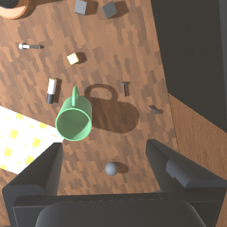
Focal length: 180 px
How far forward of the tool tip is the bolt located at (x=124, y=87), along the tool axis? Reply in plain English.
Answer:
The bolt located at (x=124, y=87) lies ahead of the gripper tips, along the gripper axis, by 33.9 cm.
How much does the wrist need to advance for the fingertips to be even with the mug located at (x=75, y=119)? Reply in plain English.
Answer:
The axial distance from the jaws to the mug located at (x=75, y=119) is 34.8 cm.
pointing at the block located at (x=73, y=58): required horizontal and vertical move
Reply in plain English.
Answer:
Lining the jaws up with the block located at (x=73, y=58) requires a translation of 4.7 cm left and 4.4 cm up.
How much more forward travel do the fingers need to be level with the cube located at (x=80, y=7)? Reply in plain English.
Answer:
The approach depth from the fingertips to the cube located at (x=80, y=7) is about 32.3 cm.
Which way, up or down in the wrist camera picture, should the jaws move so they point straight at the cube located at (x=80, y=7)? Reply in plain English.
Answer:
To be aimed dead at the cube located at (x=80, y=7), I should move in my camera view up.
State the lateral offset of the mug located at (x=75, y=119) with respect to the gripper tips. Reply in plain English.
Answer:
Compared with the fingertips, the mug located at (x=75, y=119) sits off to the side by 4.8 cm left.
Estimate the straight-line distance from the gripper tips to the battery located at (x=51, y=90). Reply in plain English.
Answer:
The gap from the gripper tips to the battery located at (x=51, y=90) is around 35.2 cm.
What depth would a depth sensor at the camera report for the block located at (x=73, y=58)? Reply in plain English.
Answer:
Looking through the camera, the block located at (x=73, y=58) is about 42.5 cm away.
